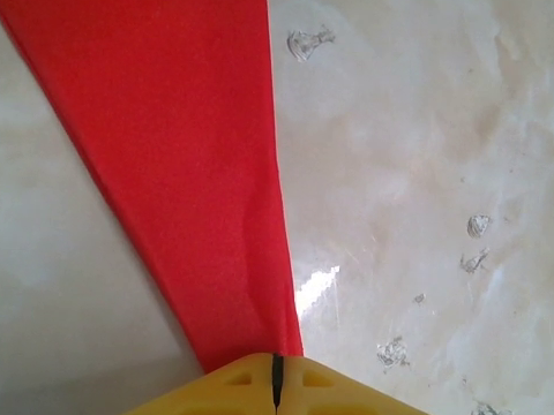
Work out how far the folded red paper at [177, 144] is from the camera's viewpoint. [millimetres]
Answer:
90 mm
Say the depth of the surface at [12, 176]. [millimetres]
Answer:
77 mm
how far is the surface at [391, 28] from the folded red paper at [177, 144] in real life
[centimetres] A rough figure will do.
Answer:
7 cm
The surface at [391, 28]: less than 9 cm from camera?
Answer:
no
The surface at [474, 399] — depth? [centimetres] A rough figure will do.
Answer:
13 cm
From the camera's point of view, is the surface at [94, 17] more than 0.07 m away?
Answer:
yes
